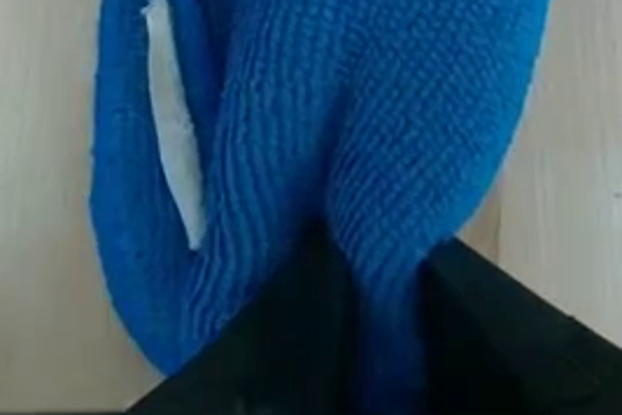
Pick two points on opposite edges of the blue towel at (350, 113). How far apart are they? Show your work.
Physical span ≈ 5.4 cm
Endpoints: (96, 90), (516, 128)
Span in the image = √((516 - 96)² + (128 - 90)²) = 422 px
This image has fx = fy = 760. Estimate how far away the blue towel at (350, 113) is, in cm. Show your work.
Distance from the camera = focal length × physical span / span in the image = 760 × 5.4 / 422 = 9.7 cm
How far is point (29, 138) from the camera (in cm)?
10.3
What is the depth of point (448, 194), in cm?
9.0
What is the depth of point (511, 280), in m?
0.085
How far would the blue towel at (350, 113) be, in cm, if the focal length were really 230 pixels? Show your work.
Distance from the camera = focal length × physical span / span in the image = 230 × 5.4 / 422 = 2.9 cm
